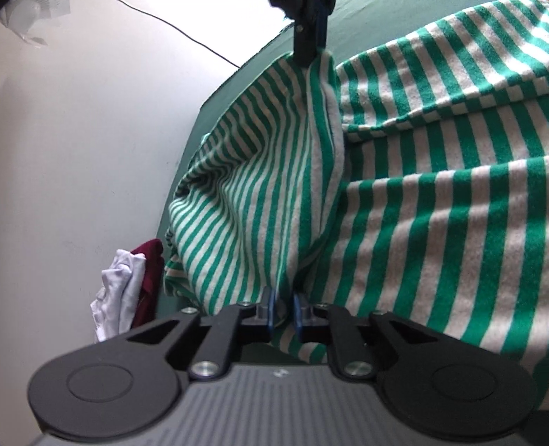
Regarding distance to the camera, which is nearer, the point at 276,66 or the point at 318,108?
the point at 318,108

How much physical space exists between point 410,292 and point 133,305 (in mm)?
450

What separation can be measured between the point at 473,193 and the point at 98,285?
0.686m

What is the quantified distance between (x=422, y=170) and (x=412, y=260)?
5.2cm

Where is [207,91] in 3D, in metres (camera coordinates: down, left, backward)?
(-0.442, 0.228, -0.774)

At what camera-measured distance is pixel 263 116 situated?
0.208 metres

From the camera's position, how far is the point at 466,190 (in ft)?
0.321

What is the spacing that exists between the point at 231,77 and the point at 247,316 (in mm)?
661

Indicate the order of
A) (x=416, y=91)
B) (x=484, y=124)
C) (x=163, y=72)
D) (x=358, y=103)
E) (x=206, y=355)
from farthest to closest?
(x=163, y=72)
(x=358, y=103)
(x=416, y=91)
(x=484, y=124)
(x=206, y=355)

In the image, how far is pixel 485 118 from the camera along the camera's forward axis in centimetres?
9.9

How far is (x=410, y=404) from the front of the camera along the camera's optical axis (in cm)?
4.0

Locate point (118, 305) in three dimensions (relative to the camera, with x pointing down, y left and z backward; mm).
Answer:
(145, 284, -389)

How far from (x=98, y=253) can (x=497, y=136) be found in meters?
0.704

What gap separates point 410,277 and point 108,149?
0.713m

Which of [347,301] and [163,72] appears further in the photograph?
[163,72]

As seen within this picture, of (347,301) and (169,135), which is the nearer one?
(347,301)

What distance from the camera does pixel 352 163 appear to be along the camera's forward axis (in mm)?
168

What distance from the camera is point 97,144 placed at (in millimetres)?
542

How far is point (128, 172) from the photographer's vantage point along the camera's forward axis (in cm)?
59.8

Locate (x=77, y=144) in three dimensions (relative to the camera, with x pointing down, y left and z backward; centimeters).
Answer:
(-20.5, 50.9, -50.4)

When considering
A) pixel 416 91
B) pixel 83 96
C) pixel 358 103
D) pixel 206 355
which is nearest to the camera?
pixel 206 355

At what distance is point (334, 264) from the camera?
14.8 cm

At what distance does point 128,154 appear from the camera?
1.965 feet
